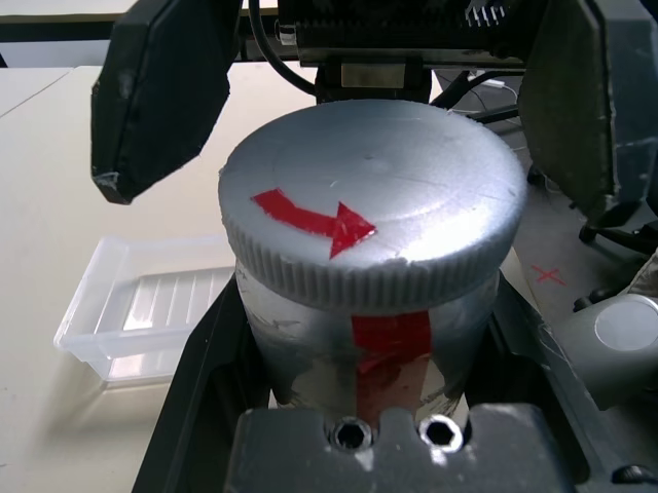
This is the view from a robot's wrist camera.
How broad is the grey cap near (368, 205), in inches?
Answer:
2.2 in
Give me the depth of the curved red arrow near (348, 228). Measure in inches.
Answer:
2.8 in
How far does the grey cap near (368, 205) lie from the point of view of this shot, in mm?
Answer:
76 mm
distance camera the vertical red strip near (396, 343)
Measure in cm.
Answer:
7.5 cm
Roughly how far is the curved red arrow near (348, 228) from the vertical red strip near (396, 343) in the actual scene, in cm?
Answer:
2.3 cm
